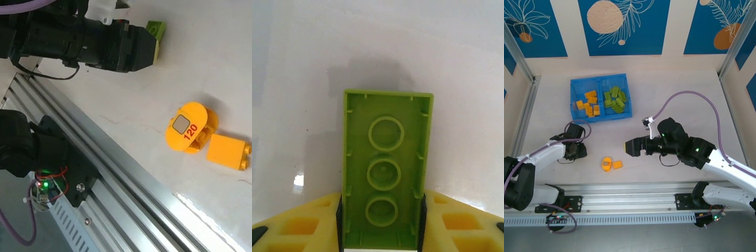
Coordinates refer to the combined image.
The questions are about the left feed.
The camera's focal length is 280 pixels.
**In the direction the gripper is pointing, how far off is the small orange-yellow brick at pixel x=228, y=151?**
167 mm

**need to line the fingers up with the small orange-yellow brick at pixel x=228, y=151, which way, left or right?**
right

